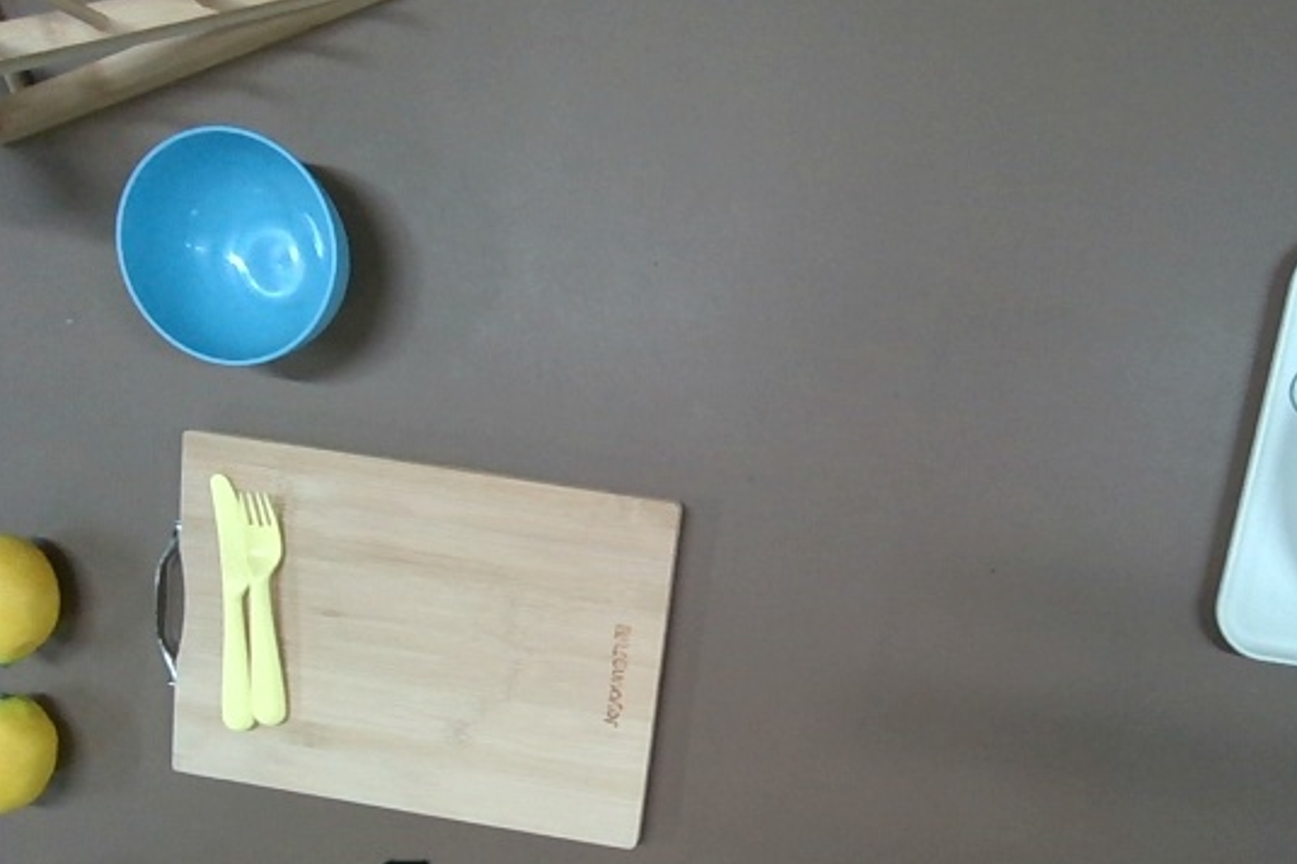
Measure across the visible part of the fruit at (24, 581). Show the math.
Physical size ≈ 7.6 cm
Endpoints: (24, 540), (24, 657)
Apparent size = 657 − 540 = 117 px
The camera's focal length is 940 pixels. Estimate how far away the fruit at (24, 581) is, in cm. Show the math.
Distance = focal length × physical size / apparent size = 940 × 7.6 / 117 = 61.1 cm
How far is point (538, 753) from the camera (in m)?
0.625
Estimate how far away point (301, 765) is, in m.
0.637
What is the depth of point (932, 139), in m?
0.563
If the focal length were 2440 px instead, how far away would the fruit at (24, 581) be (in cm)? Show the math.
Distance = focal length × physical size / apparent size = 2440 × 7.6 / 117 = 158.5 cm
